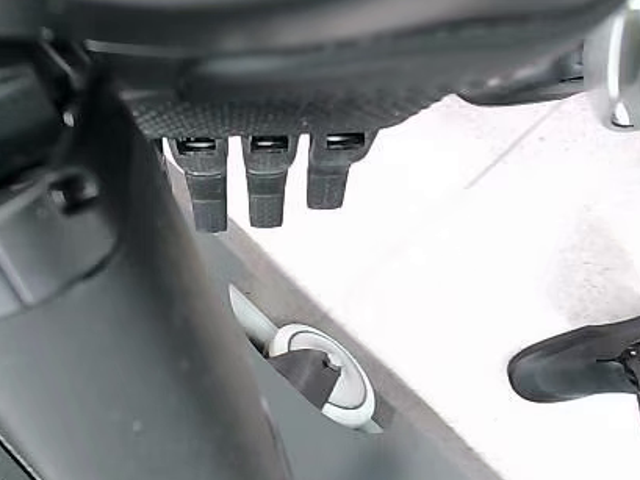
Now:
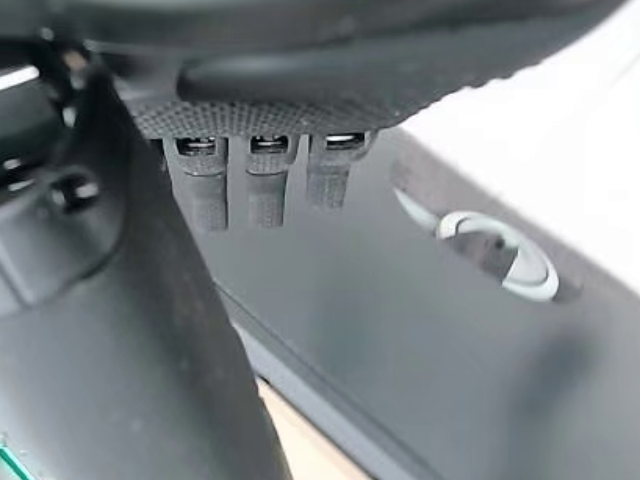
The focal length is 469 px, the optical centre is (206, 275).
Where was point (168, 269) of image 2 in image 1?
on the gripper
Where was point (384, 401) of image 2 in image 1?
out of view
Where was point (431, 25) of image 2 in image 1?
on the gripper
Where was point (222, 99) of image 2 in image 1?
on the gripper
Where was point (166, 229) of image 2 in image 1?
on the gripper
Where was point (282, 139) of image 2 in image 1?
on the gripper
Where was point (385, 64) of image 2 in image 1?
on the gripper
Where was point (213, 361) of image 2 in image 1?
on the gripper
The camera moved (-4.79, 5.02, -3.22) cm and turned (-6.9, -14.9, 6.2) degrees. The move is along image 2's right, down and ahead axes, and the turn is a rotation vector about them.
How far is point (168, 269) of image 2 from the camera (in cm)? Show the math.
Match in image 1: it moves with the camera, so can't triangulate
Estimated depth: about 6.7 cm
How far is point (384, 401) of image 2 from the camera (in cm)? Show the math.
Match in image 1: out of view, so can't triangulate
Estimated depth: about 36.1 cm
